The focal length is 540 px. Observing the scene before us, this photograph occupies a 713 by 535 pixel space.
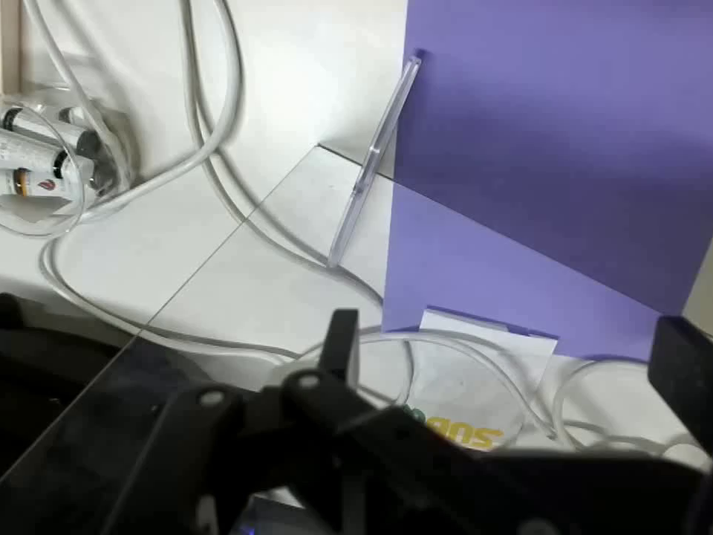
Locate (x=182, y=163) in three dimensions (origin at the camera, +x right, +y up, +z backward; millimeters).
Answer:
(-149, 90, -489)

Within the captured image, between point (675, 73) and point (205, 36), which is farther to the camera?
point (205, 36)

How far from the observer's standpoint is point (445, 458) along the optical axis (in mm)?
85

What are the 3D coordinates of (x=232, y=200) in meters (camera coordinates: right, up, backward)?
(-0.110, 0.060, -0.500)

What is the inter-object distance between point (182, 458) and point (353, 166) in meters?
0.383

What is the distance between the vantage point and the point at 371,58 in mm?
413

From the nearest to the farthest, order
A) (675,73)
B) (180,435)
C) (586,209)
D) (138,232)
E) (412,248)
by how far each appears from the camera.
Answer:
(180,435) < (675,73) < (586,209) < (412,248) < (138,232)

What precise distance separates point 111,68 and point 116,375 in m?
0.316

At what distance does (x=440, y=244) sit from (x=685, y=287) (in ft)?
0.689

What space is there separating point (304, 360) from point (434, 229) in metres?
0.194

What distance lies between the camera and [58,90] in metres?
0.485

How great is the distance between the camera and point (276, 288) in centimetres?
53.6

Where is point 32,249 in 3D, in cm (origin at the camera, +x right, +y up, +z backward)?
(-32.2, 1.8, -57.8)

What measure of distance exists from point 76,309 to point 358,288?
31.2 centimetres

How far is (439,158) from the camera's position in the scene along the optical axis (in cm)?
43.7

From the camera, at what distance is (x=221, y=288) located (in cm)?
55.1

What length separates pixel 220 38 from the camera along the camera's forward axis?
0.434 metres

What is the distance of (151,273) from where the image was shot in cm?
56.1

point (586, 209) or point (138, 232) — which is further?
point (138, 232)

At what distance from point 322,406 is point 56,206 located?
1.668ft

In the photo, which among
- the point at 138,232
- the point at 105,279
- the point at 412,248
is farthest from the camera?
the point at 105,279

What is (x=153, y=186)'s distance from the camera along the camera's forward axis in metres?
0.505

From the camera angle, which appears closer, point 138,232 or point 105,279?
point 138,232
